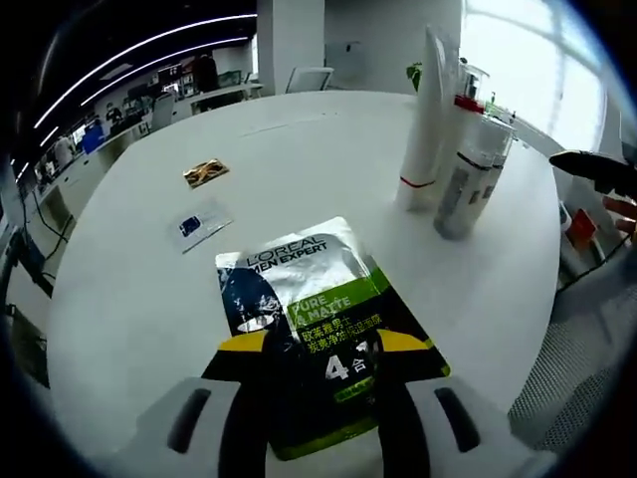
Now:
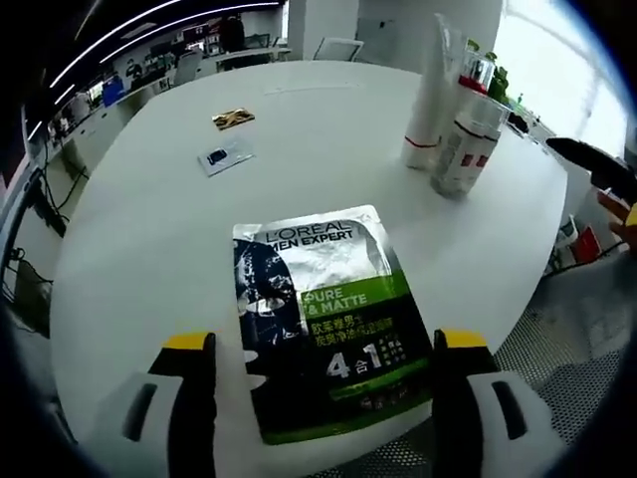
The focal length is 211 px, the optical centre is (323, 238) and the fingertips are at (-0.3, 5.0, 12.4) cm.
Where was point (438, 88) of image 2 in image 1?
[434, 115]
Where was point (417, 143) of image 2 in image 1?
[415, 184]
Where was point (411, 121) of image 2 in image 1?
[406, 159]
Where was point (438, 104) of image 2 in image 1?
[434, 133]
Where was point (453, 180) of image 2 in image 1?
[459, 220]
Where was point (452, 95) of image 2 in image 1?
[449, 120]
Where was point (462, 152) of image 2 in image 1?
[470, 190]
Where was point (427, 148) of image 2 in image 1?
[426, 187]
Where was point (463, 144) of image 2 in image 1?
[470, 181]
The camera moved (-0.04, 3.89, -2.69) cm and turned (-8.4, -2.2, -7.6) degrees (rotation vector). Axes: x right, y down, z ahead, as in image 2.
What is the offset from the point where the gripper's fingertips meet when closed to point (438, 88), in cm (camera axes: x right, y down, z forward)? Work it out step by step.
In image 1: (434, 115)
Lens distortion: too large to triangulate
Depth ≈ 14.5 cm
Right of the camera ≈ 11.4 cm
Down from the camera ≈ -14.9 cm
From the fingertips = (right, down, depth) − fingertips = (11.4, -14.9, 14.5) − (-0.3, 5.0, 12.4) = (11.7, -19.9, 2.1) cm
Is that point where the fingertips would close? no
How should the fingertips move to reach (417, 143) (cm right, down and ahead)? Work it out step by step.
In image 1: (415, 184)
Lens distortion: too large to triangulate
Depth ≈ 20.3 cm
Right of the camera ≈ 10.6 cm
Down from the camera ≈ -10.6 cm
From the fingertips = (right, down, depth) − fingertips = (10.6, -10.6, 20.3) − (-0.3, 5.0, 12.4) = (10.9, -15.6, 7.9) cm
Is that point where the fingertips would close? no
